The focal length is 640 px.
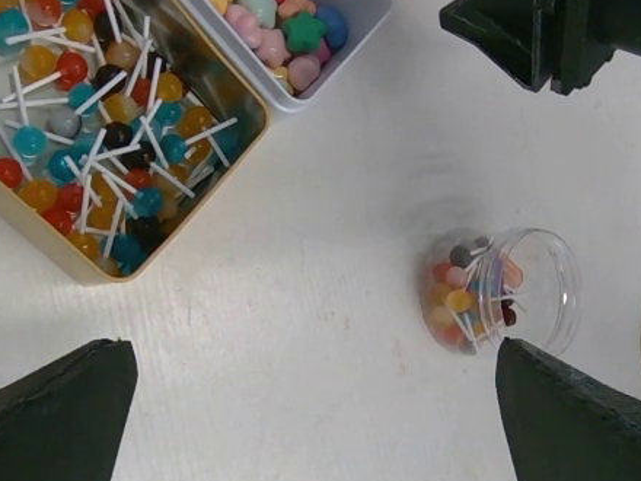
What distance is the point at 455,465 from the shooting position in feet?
1.357

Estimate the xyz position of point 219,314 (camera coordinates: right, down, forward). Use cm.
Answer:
(-5.4, 3.9, 33.5)

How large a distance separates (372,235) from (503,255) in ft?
0.299

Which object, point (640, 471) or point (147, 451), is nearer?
point (640, 471)

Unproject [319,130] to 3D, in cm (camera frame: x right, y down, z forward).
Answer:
(-0.1, -6.5, 38.3)

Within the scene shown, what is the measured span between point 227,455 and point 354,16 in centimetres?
25.2

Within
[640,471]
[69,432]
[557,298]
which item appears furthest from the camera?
[557,298]

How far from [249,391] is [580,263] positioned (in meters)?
0.305

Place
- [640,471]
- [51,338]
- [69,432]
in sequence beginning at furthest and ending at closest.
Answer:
1. [51,338]
2. [69,432]
3. [640,471]

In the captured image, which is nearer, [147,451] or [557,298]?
[147,451]

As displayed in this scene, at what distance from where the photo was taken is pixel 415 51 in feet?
1.417

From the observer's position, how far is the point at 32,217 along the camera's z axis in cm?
25.3

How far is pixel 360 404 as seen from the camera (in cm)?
37.8

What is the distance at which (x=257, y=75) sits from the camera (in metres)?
0.296

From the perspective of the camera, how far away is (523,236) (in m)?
0.458

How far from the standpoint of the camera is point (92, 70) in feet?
1.005

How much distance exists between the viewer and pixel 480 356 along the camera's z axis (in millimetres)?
431

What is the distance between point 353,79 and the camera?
0.400 metres

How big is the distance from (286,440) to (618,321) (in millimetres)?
326

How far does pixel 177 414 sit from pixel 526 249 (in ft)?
0.932

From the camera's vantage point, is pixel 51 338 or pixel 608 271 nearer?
pixel 51 338

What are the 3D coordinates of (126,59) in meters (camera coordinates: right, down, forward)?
(-0.093, -0.086, 0.306)

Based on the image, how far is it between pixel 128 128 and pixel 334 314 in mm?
155
